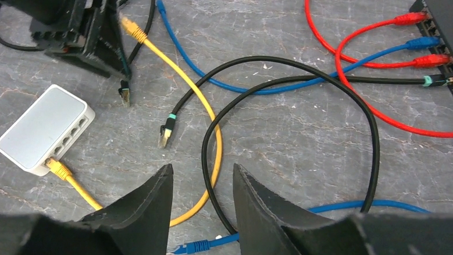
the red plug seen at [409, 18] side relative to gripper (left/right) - Right.
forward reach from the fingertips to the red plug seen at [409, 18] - 25.5cm.
